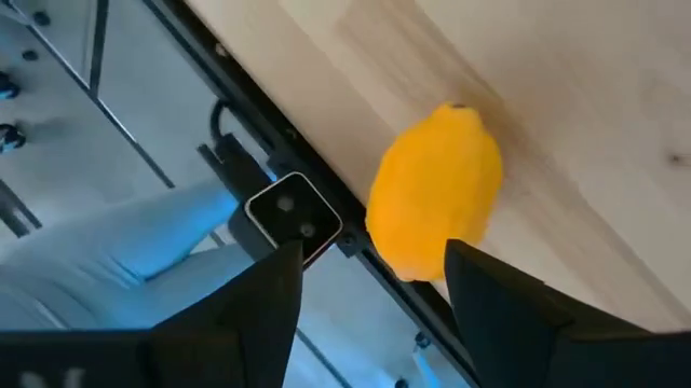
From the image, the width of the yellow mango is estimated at 1.7 inches.
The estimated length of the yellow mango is 2.8 inches.
